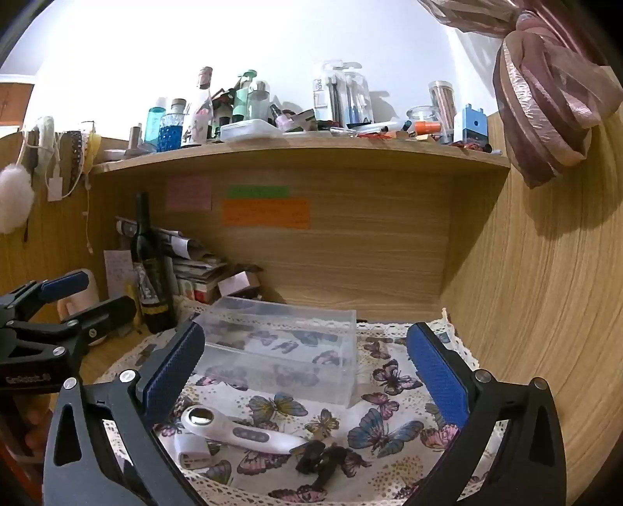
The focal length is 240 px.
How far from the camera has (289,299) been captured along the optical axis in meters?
0.57

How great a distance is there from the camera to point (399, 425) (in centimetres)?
23.8

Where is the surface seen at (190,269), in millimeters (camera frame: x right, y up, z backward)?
(-239, -24, -456)

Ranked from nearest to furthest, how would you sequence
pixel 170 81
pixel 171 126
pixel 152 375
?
pixel 152 375
pixel 171 126
pixel 170 81

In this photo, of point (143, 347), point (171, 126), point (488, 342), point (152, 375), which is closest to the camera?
point (152, 375)

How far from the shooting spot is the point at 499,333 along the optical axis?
25.1 centimetres

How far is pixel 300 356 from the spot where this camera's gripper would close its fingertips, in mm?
298

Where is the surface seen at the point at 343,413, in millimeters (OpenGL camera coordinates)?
(50, -208, -269)

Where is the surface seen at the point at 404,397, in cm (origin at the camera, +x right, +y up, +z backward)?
(14.5, -20.5, -28.8)

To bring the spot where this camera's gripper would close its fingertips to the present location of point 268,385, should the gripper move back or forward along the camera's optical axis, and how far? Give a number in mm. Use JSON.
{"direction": "forward", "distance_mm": 170}

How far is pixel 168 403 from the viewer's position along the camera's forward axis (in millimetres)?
65

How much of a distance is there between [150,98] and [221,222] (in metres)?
0.50

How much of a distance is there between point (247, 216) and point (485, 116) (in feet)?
1.74

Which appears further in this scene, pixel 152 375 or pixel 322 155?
pixel 322 155

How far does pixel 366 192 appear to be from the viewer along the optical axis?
1.583ft

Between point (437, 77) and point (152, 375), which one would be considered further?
point (437, 77)

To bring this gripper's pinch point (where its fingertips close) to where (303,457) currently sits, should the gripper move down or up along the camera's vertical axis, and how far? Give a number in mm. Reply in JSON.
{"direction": "down", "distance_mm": 185}

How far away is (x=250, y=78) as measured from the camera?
40.4 cm

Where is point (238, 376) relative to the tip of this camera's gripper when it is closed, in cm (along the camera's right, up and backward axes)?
(-9.7, -13.4, -17.6)

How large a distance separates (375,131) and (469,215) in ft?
0.83

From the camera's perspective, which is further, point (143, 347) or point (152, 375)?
point (143, 347)

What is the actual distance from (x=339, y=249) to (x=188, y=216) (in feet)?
1.26

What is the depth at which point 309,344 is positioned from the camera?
43.3 centimetres

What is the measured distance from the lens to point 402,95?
429 millimetres

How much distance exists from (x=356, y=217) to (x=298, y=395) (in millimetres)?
365

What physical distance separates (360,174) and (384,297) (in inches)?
11.12

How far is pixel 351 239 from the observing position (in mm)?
514
